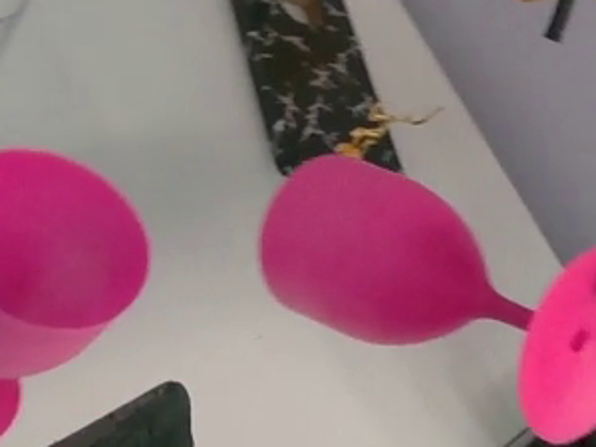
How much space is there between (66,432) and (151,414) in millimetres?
362

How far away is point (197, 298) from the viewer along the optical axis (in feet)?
1.846

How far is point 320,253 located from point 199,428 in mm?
222

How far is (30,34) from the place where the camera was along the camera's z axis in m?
0.608

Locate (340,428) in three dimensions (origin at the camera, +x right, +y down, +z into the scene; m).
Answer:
(0.032, 0.153, 0.570)

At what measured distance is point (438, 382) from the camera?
654 mm

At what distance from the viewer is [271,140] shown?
69.1 cm

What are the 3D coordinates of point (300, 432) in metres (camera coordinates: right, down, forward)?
(0.002, 0.149, 0.549)

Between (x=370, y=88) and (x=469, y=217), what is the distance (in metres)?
0.169

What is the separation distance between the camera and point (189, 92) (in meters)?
0.671

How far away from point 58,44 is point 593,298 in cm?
47.7

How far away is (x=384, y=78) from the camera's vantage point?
2.809ft

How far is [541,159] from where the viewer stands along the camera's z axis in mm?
937

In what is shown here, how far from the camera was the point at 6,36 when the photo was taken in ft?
1.082

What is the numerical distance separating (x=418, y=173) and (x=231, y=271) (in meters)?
0.285

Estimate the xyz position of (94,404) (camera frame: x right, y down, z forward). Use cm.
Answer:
(-12.1, 10.9, 48.0)

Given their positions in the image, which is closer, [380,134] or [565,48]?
[380,134]

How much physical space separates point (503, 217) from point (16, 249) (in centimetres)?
60.3

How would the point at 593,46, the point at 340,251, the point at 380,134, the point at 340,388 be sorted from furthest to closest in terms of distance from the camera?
the point at 593,46
the point at 380,134
the point at 340,388
the point at 340,251

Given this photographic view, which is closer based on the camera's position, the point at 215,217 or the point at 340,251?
the point at 340,251

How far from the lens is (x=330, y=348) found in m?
0.606

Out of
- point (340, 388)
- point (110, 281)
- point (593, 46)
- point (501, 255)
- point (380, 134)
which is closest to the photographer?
point (110, 281)
